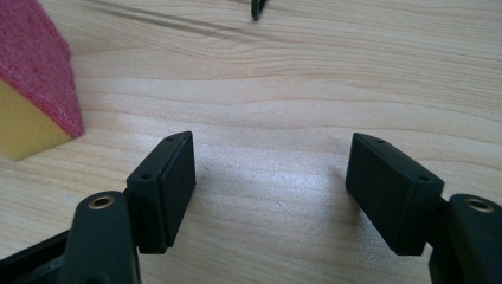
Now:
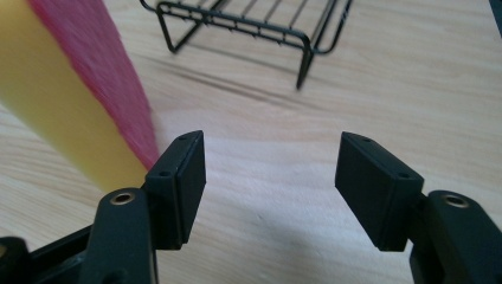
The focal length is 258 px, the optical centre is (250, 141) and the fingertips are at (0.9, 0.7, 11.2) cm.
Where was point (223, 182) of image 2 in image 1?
[159, 130]
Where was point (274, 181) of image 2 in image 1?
[224, 125]
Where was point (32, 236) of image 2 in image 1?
out of view
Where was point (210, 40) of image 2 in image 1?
out of view
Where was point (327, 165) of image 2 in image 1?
[290, 101]
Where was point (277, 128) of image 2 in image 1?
[229, 64]
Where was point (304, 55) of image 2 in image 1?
out of view
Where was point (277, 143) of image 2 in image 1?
[229, 81]
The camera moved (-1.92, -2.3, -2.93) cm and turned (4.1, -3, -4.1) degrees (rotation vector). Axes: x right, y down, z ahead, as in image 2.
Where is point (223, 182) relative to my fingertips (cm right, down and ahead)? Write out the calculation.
Same point in image 1: (159, 130)
Lens distortion: small
Without the rotation = (159, 130) rotated by (-4.1, 3, 4.1) degrees = (174, 143)
Shift in x = 174 − 223 = -49 px
Pixels from centre = 174 − 250 = -76 px
Depth = (focal length × move right − pixels from centre × move ahead) ÷ shift = (258 × (-1.92) − (-76) × (-2.93)) ÷ (-49) = (-495.36 − 222.68) ÷ (-49) = -718.04 ÷ (-49) = 14.7 cm
Right of the camera = (x − centre x) × depth ÷ focal length = (223 − 250) × 14.7 ÷ 258 = -1.5 cm
Down from the camera = (y − centre y) × depth ÷ focal length = (182 − 141) × 14.7 ÷ 258 = 2.3 cm
From the fingertips = (right, down, depth) − fingertips = (-1.5, 2.3, 14.7) − (0.9, 0.7, 11.2) = (-2.4, 1.6, 3.5) cm
Between the fingers? no
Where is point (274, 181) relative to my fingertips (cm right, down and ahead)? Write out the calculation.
Same point in image 1: (224, 125)
Lens distortion: small
Without the rotation = (224, 125) rotated by (-4.1, 3, 4.1) degrees = (238, 142)
Shift in y = 142 − 181 = -39 px
Pixels from centre = 142 − 141 = 1 px
Depth = (focal length × move down − pixels from centre × move ahead) ÷ shift = (258 × (-2.3) − 1 × (-2.93)) ÷ (-39) = (-593.4 − (-2.93)) ÷ (-39) = -590.47 ÷ (-39) = 15.1 cm
Right of the camera = (x − centre x) × depth ÷ focal length = (274 − 250) × 15.1 ÷ 258 = 1.4 cm
Down from the camera = (y − centre y) × depth ÷ focal length = (181 − 141) × 15.1 ÷ 258 = 2.3 cm
From the fingertips = (right, down, depth) − fingertips = (1.4, 2.3, 15.1) − (0.9, 0.7, 11.2) = (0.5, 1.6, 3.9) cm
Between the fingers? no
